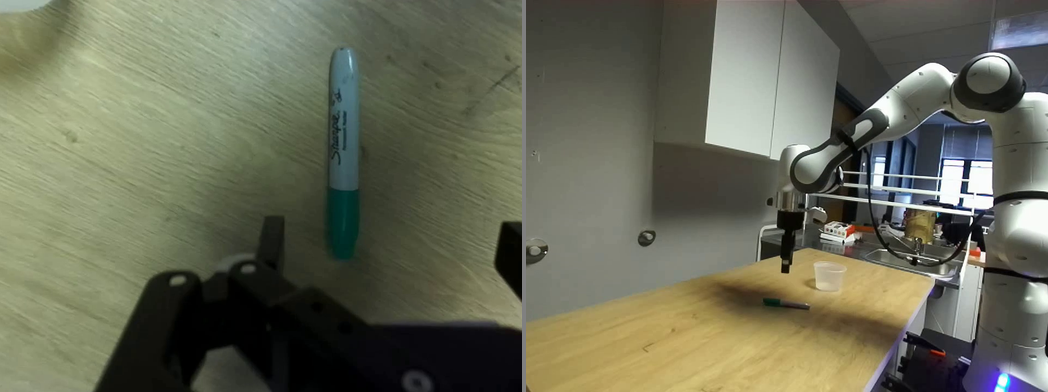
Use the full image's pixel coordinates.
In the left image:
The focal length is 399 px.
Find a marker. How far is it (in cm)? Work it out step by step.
Location: (344, 153)
Edge pixels: (343, 47), (343, 259)
Apparent size = 259 − 47 = 212 px
Physical size ≈ 14.0 cm
Distance = focal length × physical size / apparent size = 399 × 14.0 / 212 = 26.3 cm
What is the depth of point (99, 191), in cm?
25.8
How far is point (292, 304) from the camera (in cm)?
9.3
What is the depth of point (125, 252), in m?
0.272
